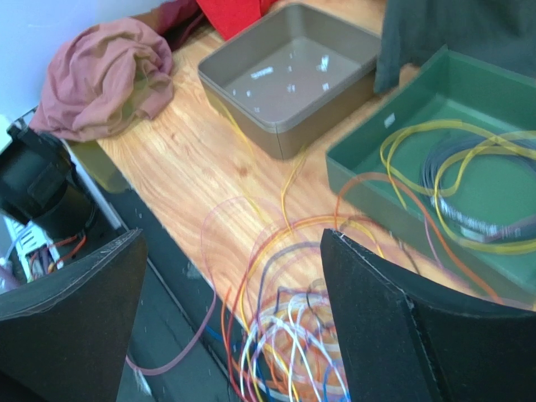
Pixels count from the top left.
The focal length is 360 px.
As seen in the photo, which lies farther from the camera: the green tray located at column 462, row 90 or the pink cloth located at column 107, row 87?
=> pink cloth
check: width of the pink cloth located at column 107, row 87 < 10 centimetres? (Y/N)
=> N
Quick check: how far is the green tray located at column 462, row 90 from the pink cloth located at column 107, row 87 in cm? Number only.
=> 46.3
